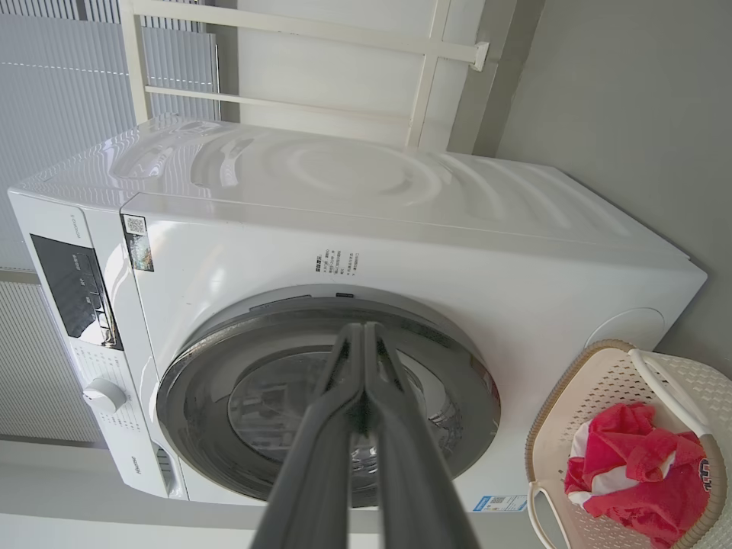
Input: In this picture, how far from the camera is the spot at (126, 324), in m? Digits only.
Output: 0.456
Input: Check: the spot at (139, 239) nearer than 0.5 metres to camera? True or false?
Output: True.
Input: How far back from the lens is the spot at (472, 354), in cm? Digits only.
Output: 45.4
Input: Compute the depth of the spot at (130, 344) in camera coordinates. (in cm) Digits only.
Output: 47.3
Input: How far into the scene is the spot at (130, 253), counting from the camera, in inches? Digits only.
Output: 16.1
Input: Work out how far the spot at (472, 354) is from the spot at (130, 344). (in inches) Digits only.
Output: 17.3
